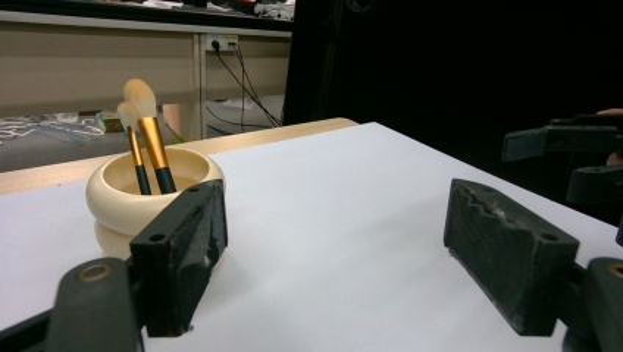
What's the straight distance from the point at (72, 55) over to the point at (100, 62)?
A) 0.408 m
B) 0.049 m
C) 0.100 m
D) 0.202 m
C
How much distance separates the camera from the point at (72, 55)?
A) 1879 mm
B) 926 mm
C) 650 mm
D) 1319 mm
D
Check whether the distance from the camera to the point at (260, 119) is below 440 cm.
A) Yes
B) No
A
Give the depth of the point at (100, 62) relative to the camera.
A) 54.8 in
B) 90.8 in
A
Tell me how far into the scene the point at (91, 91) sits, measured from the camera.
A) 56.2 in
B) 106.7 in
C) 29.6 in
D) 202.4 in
A
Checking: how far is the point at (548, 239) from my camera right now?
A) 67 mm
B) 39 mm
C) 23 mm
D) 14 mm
A
